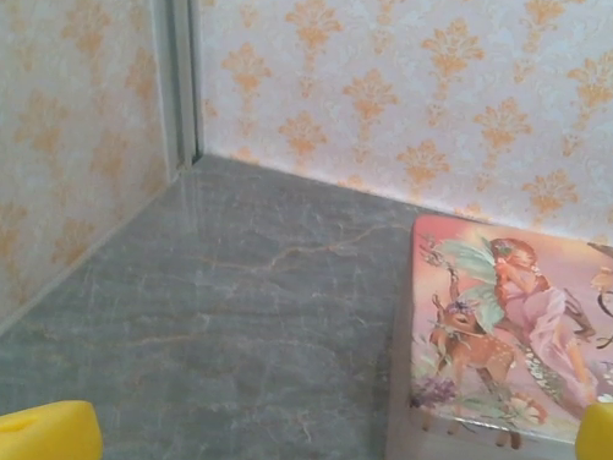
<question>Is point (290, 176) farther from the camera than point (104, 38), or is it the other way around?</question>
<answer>point (290, 176)</answer>
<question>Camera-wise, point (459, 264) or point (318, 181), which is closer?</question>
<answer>point (459, 264)</answer>
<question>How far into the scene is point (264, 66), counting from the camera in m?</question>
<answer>~0.542 metres</answer>
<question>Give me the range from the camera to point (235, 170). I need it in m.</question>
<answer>~0.562 metres</answer>
